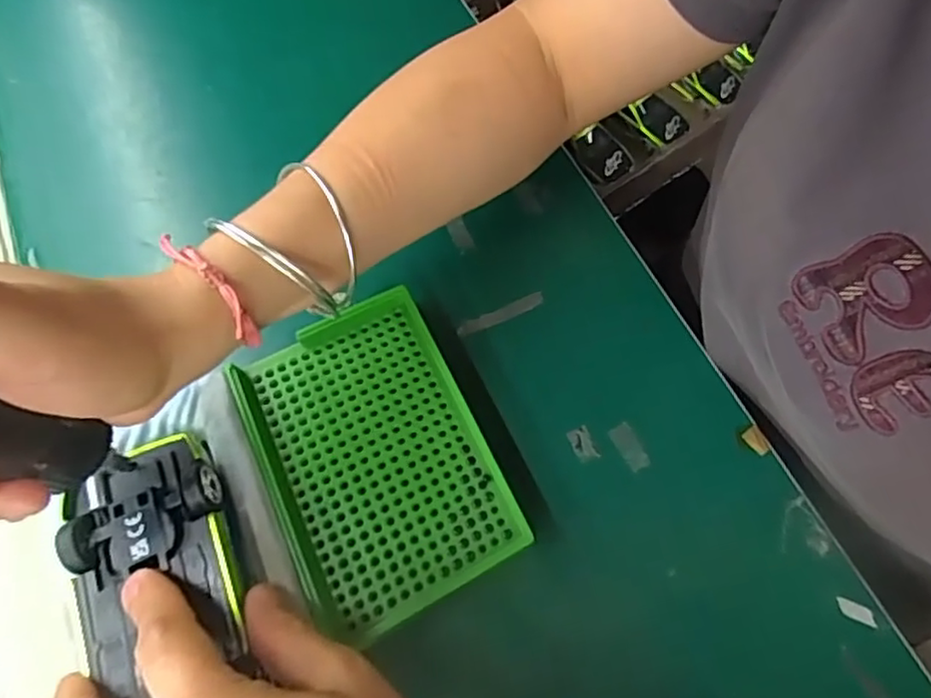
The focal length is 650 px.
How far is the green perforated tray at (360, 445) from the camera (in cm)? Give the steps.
Endpoints: (299, 331), (436, 602)
Physical span ≈ 14.1 cm
Span in pixels = √((436 − 299)² + (602 − 331)²) = 304 px
Distance from the camera = focal length × physical span / span in pixels = 650 × 14.1 / 304 = 30.1 cm
